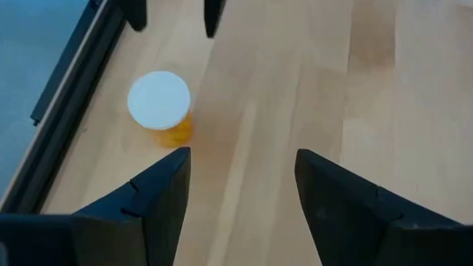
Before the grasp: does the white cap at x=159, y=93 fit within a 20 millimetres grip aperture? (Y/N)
N
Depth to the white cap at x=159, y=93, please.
It's about 206 millimetres away.
